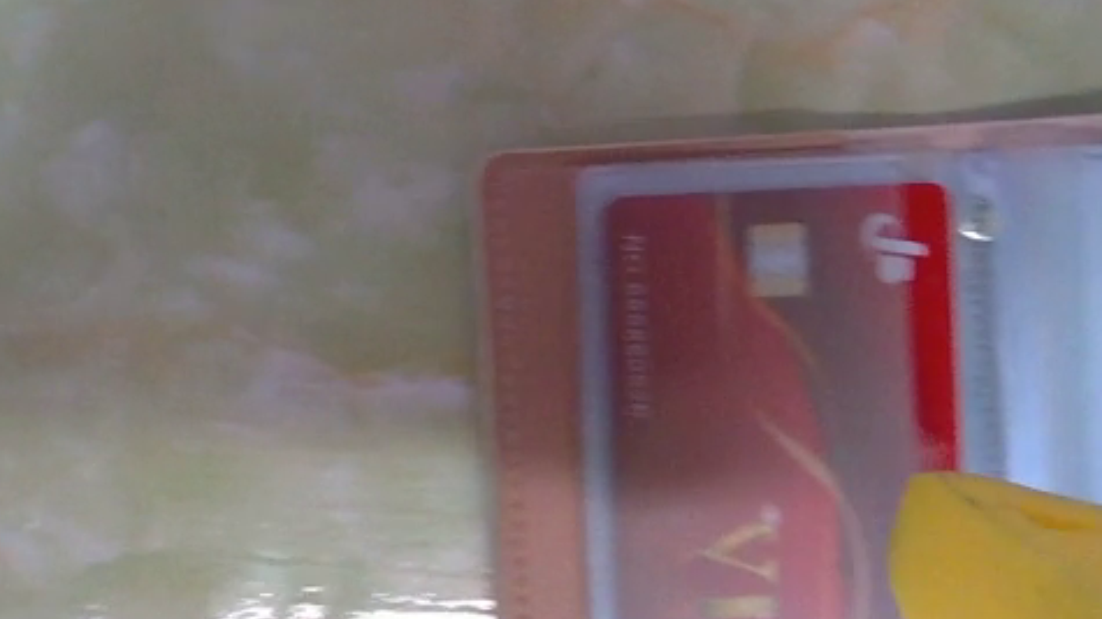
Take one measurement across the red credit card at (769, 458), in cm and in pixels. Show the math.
Actual size ≈ 5.4 cm
Endpoints: (605, 460), (955, 457)
Size in the image = √((955 − 605)² + (460 − 457)²) = 350 px
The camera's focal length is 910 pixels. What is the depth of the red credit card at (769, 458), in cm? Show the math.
Distance from the camera = focal length × actual size / size in the image = 910 × 5.4 / 350 = 14.0 cm
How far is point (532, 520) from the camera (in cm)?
14.0
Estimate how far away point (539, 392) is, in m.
0.138
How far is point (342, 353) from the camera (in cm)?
14.4
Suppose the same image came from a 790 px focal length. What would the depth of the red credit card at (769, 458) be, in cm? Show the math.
Distance from the camera = focal length × actual size / size in the image = 790 × 5.4 / 350 = 12.2 cm
